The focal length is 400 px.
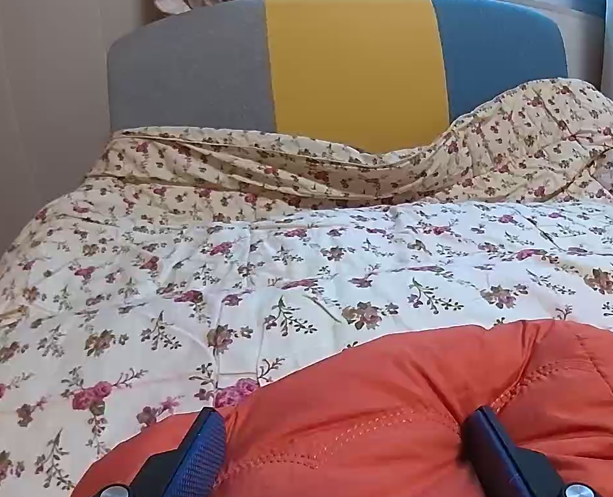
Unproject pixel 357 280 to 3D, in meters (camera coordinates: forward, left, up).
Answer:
(0.304, -0.039, -0.025)

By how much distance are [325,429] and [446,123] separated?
33.85 inches

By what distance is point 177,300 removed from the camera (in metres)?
0.307

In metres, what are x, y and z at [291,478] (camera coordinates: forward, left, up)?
(0.084, 0.005, -0.054)

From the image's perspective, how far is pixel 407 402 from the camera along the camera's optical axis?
0.103 metres

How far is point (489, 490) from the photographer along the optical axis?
0.240 ft

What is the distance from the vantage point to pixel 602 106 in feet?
2.461

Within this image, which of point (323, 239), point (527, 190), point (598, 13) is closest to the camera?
point (323, 239)

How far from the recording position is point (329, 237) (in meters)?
0.469

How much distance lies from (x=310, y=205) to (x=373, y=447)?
2.535ft

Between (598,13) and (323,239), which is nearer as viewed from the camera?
(323,239)

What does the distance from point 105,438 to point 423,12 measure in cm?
96.8

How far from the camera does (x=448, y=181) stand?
81.9cm

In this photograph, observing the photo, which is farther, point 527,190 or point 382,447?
point 527,190

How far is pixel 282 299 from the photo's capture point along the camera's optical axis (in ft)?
0.949

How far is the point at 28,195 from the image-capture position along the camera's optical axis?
4.003 ft

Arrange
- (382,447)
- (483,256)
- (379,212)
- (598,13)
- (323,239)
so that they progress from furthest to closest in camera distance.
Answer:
1. (598,13)
2. (379,212)
3. (323,239)
4. (483,256)
5. (382,447)

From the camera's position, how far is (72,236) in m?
0.550

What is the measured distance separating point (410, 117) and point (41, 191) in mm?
1243

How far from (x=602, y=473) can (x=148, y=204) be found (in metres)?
0.822

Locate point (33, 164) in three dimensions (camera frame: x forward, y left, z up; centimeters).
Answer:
(116.9, 97.1, 34.2)

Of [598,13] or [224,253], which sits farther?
[598,13]

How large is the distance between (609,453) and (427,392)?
58mm
